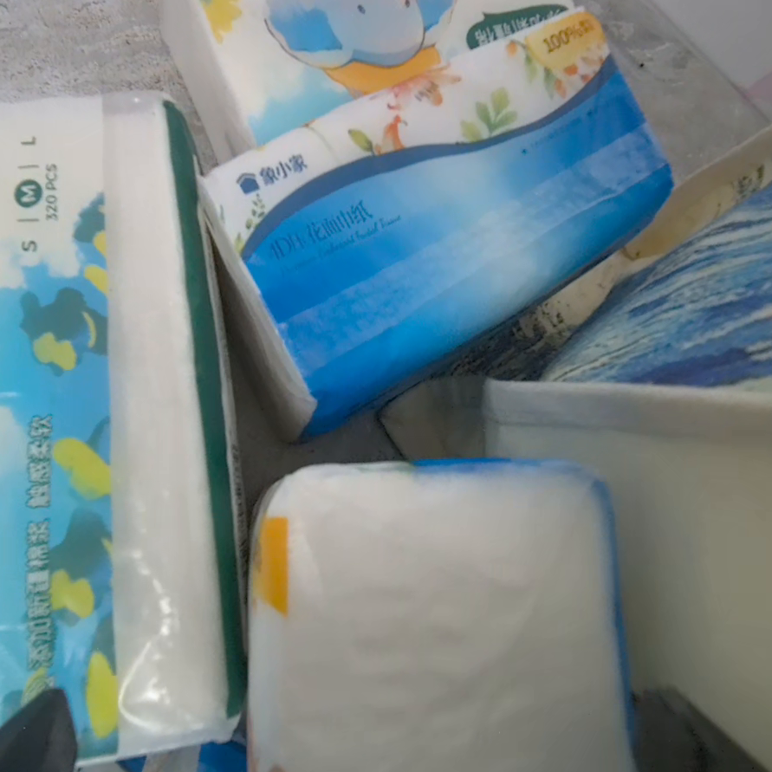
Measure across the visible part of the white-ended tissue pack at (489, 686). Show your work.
True size ~ 6.2 cm
Edges: (250, 686), (626, 686)
Size in the image = 626 - 250 = 376 px
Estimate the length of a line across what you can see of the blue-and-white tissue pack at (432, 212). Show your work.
True size ~ 7.0 cm
Edges: (375, 93), (488, 328)
Size in the image = sqrt((488 - 375)**2 + (328 - 93)**2) = 261 px
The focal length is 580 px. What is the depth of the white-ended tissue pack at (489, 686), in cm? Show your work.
Distance from the camera = focal length * true size / size in the image = 580 * 6.2 / 376 = 9.6 cm
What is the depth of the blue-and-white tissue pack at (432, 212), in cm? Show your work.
Distance from the camera = focal length * true size / size in the image = 580 * 7.0 / 261 = 15.6 cm
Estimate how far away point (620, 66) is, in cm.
30.6
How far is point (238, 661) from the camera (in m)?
0.136
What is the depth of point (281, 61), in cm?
19.5
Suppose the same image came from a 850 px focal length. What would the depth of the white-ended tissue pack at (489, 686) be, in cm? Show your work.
Distance from the camera = focal length * true size / size in the image = 850 * 6.2 / 376 = 14.0 cm
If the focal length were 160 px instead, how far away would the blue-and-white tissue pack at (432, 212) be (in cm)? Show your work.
Distance from the camera = focal length * true size / size in the image = 160 * 7.0 / 261 = 4.3 cm
